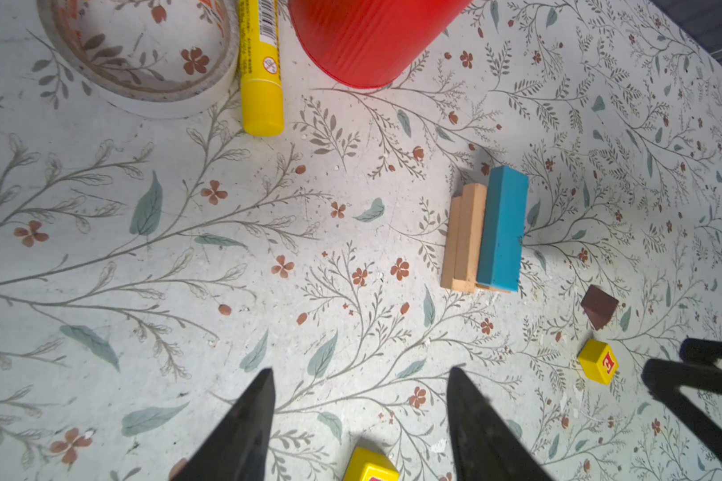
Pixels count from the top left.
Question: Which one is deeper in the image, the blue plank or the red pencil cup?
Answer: the blue plank

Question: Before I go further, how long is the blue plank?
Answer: about 9.0 cm

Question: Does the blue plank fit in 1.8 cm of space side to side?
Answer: no

